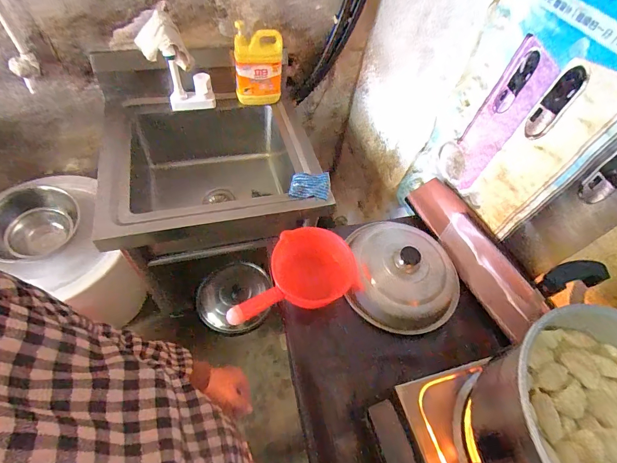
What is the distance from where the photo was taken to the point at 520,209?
712 mm

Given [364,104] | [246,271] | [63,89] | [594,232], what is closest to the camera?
[594,232]

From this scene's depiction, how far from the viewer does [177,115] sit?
109.9cm

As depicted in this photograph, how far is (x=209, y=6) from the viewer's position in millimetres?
999

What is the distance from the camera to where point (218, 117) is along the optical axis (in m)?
1.12

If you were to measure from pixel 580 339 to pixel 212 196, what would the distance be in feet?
3.56

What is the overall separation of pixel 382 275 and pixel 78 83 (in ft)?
3.57

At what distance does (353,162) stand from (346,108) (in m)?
0.23

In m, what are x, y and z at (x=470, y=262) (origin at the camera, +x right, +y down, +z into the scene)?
(0.392, 0.074, 0.800)

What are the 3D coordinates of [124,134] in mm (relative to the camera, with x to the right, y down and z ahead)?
(-664, -348, 1157)

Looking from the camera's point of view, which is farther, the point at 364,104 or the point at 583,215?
the point at 364,104

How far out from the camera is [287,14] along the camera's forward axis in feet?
3.38

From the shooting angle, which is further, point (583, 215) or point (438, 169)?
point (438, 169)

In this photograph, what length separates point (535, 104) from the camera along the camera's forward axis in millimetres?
634

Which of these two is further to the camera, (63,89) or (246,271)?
(246,271)

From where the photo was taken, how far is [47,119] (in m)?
1.04

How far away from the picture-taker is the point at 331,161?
5.243ft

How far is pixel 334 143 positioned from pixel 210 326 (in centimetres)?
97.5

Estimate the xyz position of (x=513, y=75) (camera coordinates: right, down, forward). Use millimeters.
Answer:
(411, -313, 661)

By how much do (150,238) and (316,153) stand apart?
3.167ft

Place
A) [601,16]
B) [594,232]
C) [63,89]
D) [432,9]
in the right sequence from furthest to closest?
[63,89] → [432,9] → [594,232] → [601,16]

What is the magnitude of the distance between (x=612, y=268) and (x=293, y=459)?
1.13 metres

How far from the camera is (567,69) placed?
0.57 m
